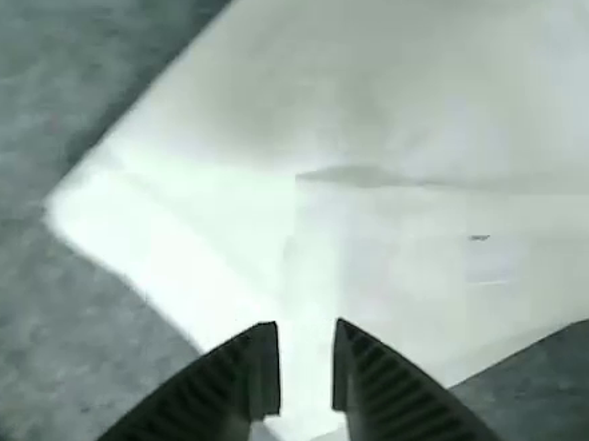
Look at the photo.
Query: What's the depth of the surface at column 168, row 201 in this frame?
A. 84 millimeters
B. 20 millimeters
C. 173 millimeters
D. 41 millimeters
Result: C
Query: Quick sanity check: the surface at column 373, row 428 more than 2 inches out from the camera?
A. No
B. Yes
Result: B
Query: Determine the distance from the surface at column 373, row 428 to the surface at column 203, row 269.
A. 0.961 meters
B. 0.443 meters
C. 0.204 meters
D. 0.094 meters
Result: D
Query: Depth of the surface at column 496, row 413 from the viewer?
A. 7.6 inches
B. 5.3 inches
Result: A
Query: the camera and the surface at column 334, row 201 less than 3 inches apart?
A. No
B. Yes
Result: A
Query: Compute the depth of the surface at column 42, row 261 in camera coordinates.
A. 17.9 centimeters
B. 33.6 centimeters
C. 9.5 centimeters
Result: A
